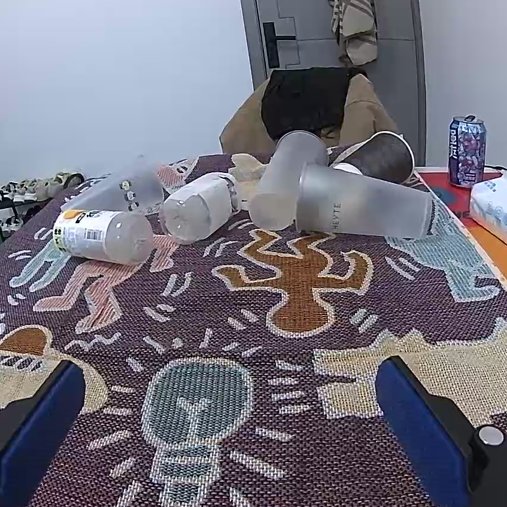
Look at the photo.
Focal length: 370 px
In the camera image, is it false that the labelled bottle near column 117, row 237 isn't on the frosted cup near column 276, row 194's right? No.
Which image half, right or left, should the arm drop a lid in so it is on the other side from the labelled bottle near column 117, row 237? Right.
